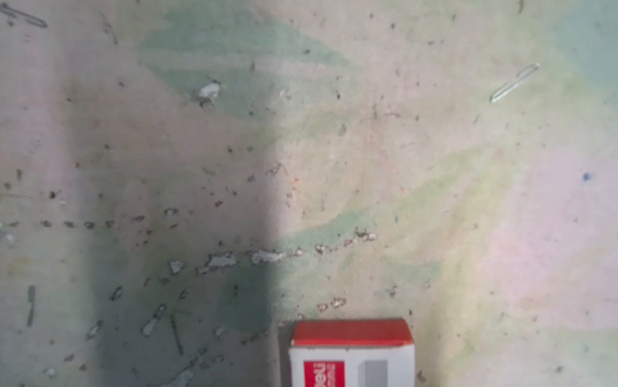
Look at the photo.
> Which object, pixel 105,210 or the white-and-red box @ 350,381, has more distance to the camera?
pixel 105,210
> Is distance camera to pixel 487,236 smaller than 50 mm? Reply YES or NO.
NO.
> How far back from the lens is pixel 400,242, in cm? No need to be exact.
9
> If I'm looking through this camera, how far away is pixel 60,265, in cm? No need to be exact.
10
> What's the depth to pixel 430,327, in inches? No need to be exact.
3
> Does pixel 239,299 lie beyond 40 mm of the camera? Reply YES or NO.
YES.
